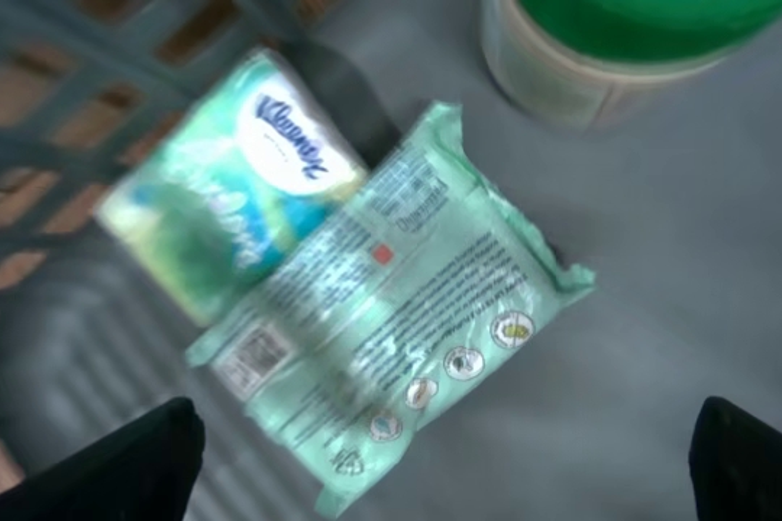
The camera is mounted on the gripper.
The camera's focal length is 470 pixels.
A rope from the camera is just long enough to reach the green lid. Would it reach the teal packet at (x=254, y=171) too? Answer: no
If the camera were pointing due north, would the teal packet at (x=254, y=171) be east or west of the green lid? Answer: west
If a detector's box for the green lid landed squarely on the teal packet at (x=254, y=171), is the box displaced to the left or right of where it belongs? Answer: left
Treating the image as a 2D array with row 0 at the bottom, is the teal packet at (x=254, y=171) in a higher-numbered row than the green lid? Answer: no
